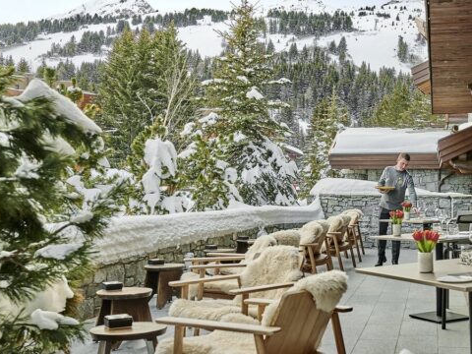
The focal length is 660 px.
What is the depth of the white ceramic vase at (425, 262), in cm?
385.5
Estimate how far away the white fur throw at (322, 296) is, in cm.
301.4
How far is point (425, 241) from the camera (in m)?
3.848
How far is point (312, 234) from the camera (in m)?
7.617
